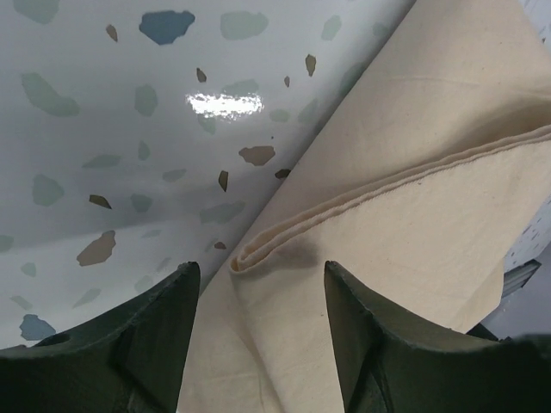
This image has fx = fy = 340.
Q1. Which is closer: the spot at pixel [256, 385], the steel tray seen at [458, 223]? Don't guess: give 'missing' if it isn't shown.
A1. missing

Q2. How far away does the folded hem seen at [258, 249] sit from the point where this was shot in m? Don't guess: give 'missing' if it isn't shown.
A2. 0.141

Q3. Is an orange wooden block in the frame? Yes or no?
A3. no

